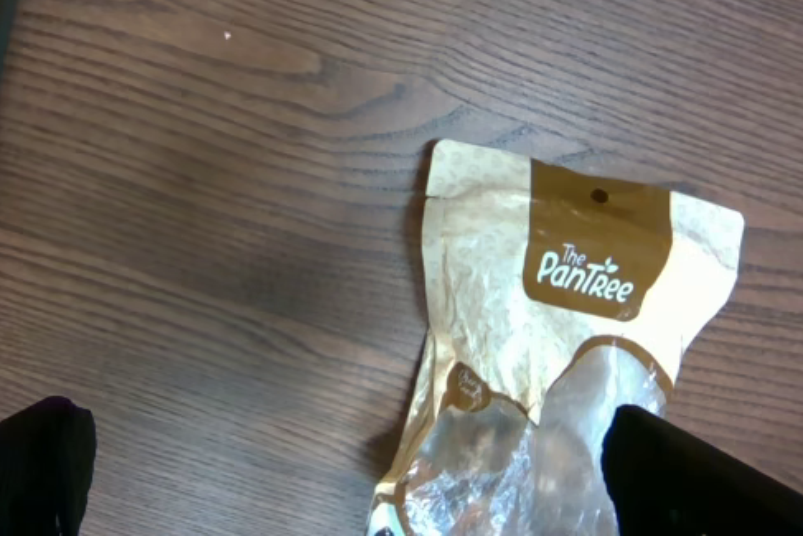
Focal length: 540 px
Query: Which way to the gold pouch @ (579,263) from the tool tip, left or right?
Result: Right, no doubt.
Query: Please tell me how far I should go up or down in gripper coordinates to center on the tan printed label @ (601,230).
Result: Move the gripper 2.4 centimetres down.
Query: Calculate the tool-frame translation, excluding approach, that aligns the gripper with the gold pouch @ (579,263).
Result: It's 10.1 centimetres right and 3.6 centimetres down in the gripper's frame.
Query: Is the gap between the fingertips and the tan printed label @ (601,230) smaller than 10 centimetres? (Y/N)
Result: N
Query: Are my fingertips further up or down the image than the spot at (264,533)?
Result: In the image, the fingertips appear further up.
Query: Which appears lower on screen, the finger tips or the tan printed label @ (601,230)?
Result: In the picture, the finger tips appear lower than the tan printed label @ (601,230).
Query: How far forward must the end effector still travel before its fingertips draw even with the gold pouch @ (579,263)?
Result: 13.0 centimetres forward.
